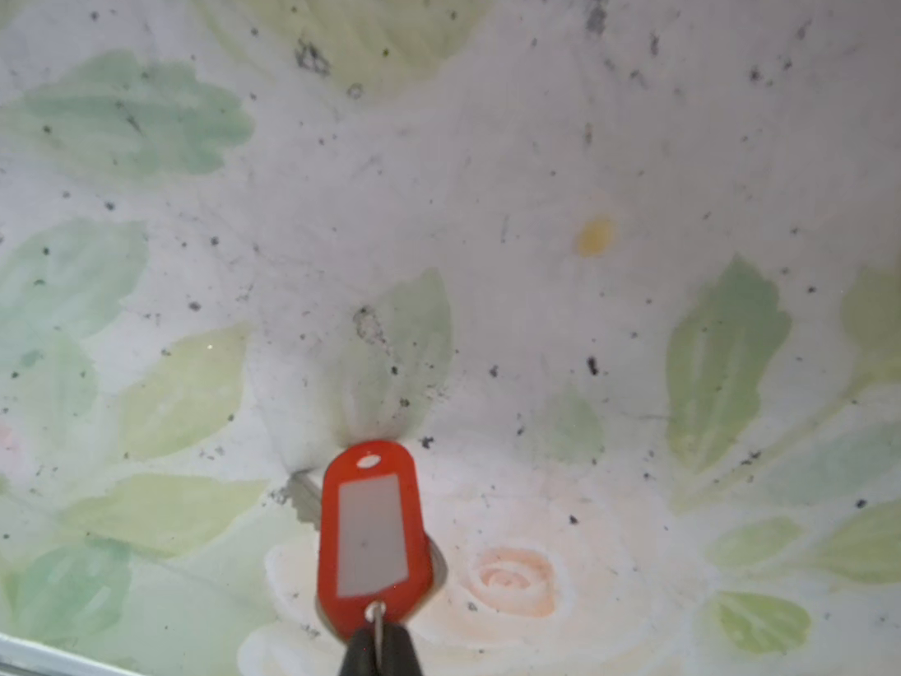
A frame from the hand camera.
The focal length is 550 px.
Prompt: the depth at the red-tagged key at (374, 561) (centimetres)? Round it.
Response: 10 cm

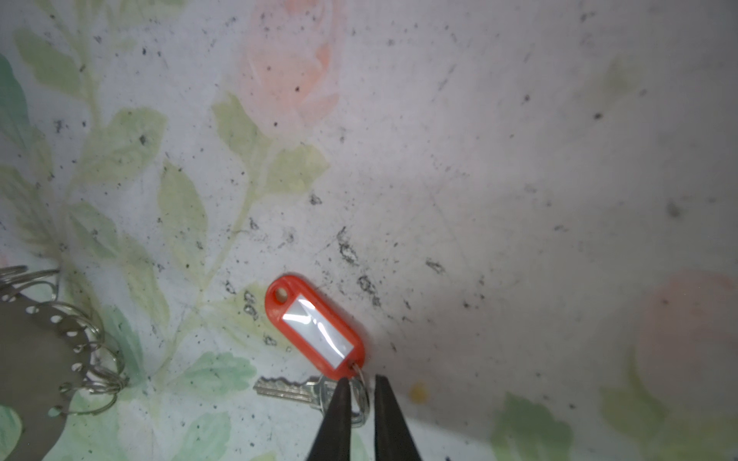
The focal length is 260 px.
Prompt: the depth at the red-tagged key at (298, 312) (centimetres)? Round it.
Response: 11 cm

